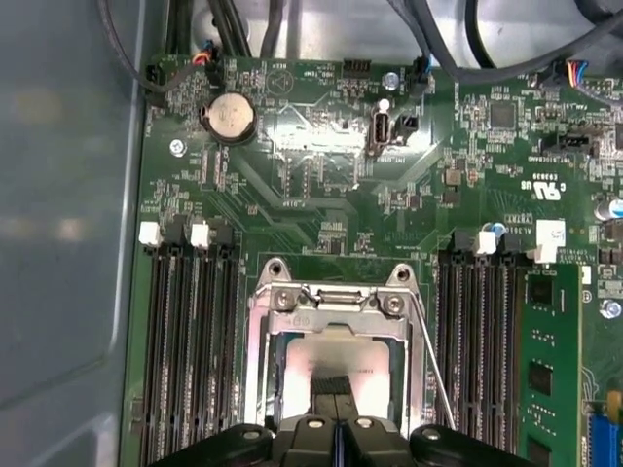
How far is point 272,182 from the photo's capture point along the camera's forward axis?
0.17 m

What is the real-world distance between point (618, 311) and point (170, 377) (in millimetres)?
197

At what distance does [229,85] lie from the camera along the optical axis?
0.18 metres

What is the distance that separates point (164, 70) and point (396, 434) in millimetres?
173

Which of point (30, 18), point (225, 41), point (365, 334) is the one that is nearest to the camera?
point (30, 18)

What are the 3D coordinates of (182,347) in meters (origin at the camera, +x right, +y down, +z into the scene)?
(-0.054, 0.047, 0.164)

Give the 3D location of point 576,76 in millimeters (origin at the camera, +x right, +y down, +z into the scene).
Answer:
(111, -67, 158)

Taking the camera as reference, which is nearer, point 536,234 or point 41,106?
point 41,106

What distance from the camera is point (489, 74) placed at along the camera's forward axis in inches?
6.56

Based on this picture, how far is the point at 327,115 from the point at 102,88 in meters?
0.09

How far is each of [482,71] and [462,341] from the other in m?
0.12

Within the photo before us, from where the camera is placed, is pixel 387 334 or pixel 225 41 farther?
pixel 225 41

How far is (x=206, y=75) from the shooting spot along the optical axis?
0.17m

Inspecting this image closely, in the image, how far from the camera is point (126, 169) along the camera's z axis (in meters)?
0.17

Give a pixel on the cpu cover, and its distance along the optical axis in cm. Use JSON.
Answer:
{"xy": [262, 370], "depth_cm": 16.3}

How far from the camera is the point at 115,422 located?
162 mm

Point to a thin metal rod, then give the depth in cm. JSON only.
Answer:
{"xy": [433, 360], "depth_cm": 16.4}

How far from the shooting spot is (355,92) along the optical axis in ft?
0.58

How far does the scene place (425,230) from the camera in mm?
171
